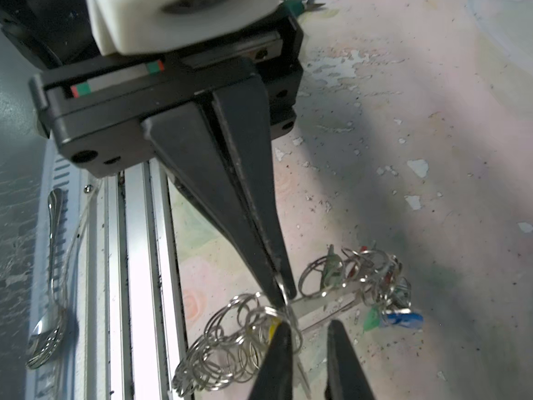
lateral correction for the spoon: left
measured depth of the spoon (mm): 261
